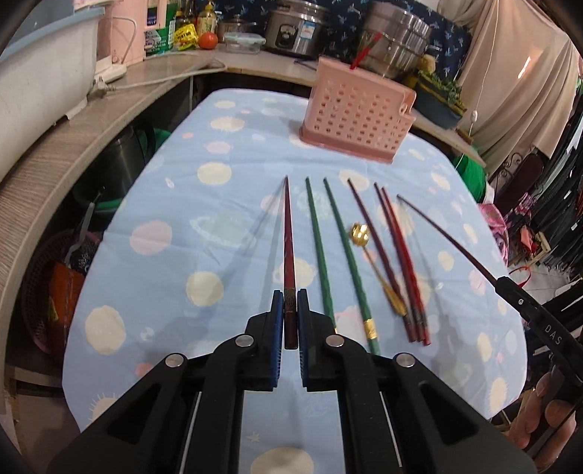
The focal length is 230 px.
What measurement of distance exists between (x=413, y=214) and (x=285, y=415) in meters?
0.317

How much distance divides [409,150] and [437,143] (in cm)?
39.4

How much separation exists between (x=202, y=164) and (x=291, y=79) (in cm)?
42.2

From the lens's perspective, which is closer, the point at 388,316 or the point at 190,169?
the point at 388,316

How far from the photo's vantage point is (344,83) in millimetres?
279

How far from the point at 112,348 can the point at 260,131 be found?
37.5 cm

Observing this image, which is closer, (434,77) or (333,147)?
(333,147)

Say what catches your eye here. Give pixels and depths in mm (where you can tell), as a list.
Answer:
- wooden counter (47, 151)
- gold flower spoon (360, 233): 262 mm
- pink perforated utensil basket (354, 120): 328 mm
- dark red chopstick (288, 252)

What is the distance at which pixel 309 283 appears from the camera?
0.724 ft

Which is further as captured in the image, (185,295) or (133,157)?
(133,157)

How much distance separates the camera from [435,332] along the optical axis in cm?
21.4

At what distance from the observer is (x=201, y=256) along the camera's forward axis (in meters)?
0.210

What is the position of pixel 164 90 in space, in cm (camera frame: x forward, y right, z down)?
(29.7, -22.5, -25.9)

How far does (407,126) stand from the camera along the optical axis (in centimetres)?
33.4

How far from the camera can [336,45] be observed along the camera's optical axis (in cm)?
85.0

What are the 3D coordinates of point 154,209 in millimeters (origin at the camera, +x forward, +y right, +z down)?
(227, -156, -32)

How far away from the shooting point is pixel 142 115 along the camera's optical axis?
1.496 ft

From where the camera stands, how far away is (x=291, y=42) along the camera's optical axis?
0.621 metres
